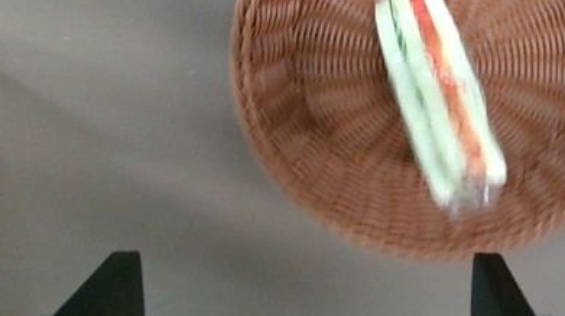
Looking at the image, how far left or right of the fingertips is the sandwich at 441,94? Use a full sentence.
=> The arm's lateral step to align the jaws with the sandwich at 441,94 is 6.7 cm right.
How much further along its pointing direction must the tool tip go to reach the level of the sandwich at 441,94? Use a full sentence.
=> Along where the gripper points, the separation between its tips and the sandwich at 441,94 is 18.8 cm.
